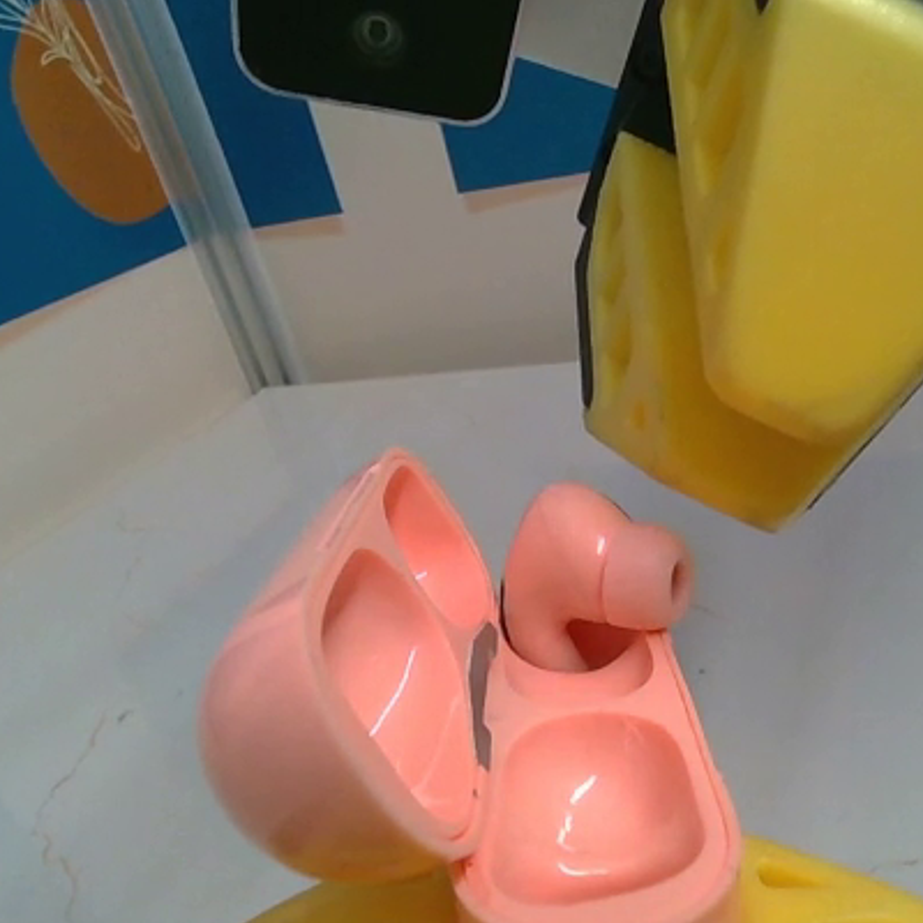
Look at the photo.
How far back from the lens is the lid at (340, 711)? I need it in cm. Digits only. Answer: 6.2
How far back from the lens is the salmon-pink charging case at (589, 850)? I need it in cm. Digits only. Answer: 7.0
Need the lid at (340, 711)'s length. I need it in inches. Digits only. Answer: 1.4
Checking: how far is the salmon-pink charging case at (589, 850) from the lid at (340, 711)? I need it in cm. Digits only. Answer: 2.2
